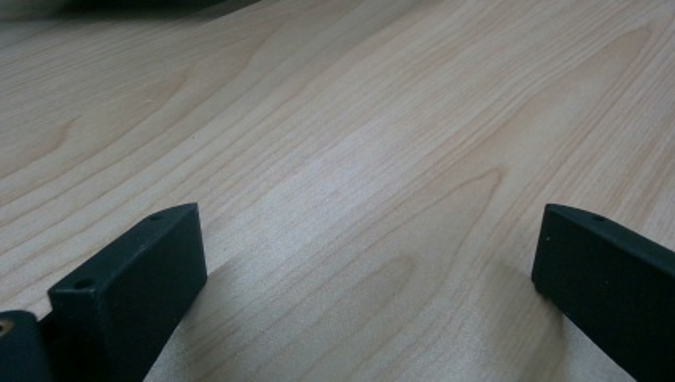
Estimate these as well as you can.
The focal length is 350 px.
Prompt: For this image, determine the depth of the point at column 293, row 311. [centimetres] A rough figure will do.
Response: 10 centimetres

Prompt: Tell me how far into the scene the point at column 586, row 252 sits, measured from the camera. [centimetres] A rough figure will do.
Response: 7 centimetres

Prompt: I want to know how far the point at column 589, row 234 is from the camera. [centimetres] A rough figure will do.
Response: 7 centimetres

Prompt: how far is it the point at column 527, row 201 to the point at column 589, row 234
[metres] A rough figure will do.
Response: 0.05 metres

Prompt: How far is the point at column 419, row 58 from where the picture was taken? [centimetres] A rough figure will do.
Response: 18 centimetres

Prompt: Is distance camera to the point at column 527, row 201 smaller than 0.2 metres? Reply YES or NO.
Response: YES

